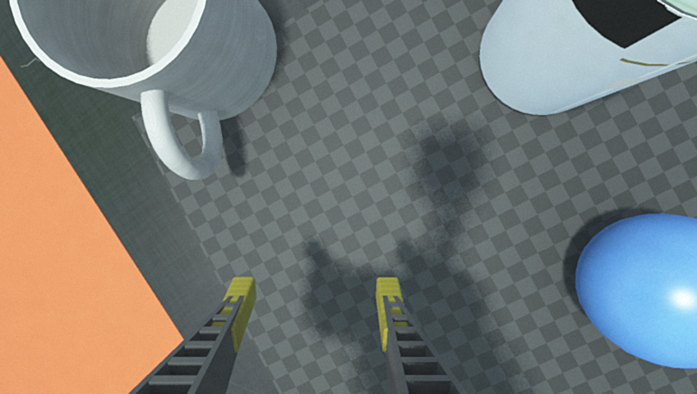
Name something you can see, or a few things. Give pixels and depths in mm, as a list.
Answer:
- ball [644,286]: 143 mm
- mug [138,38]: 208 mm

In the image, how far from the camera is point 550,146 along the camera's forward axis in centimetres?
19.8

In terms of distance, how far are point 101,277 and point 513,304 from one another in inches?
51.07

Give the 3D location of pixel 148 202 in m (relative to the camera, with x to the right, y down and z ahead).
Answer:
(-0.125, 0.003, 0.226)

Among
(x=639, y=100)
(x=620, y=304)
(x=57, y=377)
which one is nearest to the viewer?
(x=620, y=304)

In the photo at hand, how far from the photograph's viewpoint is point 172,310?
0.228 m

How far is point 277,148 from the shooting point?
0.214 m

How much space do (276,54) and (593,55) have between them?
0.519 feet

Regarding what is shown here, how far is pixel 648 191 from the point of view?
7.62 inches

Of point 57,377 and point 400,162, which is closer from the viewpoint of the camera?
point 400,162

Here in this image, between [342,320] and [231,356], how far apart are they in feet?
0.377

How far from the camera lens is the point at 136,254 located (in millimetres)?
229

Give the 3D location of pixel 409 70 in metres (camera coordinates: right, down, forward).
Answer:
(0.034, -0.071, 0.204)

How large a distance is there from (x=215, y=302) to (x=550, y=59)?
0.706 ft

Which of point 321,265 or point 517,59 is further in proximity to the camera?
point 321,265

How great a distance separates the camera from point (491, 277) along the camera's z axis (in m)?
0.205

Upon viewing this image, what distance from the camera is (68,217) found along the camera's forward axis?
1.146 m

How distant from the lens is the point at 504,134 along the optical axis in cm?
20.0
